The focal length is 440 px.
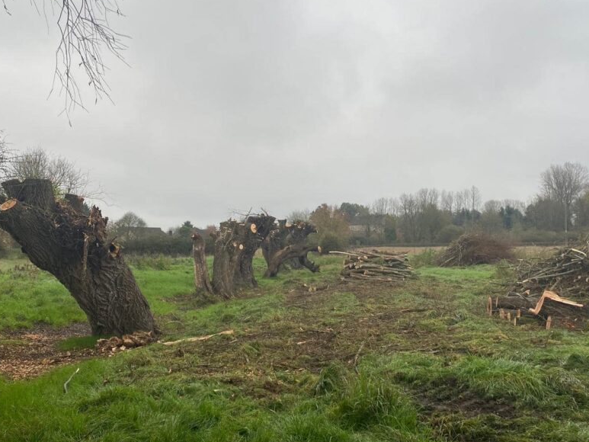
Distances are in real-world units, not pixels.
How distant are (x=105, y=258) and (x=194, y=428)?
6.27m

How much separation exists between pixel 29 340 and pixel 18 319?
2168 millimetres

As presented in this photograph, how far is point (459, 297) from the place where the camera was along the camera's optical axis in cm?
1360

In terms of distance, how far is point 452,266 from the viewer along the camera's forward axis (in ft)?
89.1

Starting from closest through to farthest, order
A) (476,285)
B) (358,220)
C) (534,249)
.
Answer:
(476,285) < (534,249) < (358,220)

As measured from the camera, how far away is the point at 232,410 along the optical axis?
420cm

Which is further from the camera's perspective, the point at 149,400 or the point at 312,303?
the point at 312,303

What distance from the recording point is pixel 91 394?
4.51 meters

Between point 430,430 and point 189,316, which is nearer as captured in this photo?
point 430,430

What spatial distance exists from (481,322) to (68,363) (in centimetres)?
798

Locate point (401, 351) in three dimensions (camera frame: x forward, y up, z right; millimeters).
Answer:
(6699, -2012, 1643)

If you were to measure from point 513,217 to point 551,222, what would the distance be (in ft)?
25.1

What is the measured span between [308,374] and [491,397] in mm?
2117

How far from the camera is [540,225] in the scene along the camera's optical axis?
46.9 m

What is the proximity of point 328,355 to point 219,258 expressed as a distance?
34.4 ft

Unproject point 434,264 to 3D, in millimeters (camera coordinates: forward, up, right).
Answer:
(29255, -2950, 9290)

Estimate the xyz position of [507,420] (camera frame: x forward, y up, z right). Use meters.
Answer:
(3.88, -1.77, 1.89)

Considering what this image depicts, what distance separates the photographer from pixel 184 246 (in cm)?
3688

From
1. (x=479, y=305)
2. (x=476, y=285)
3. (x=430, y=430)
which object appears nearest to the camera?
(x=430, y=430)

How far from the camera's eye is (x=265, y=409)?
4.27m

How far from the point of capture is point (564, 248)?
1381 cm

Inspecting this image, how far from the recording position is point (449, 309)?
36.0 ft
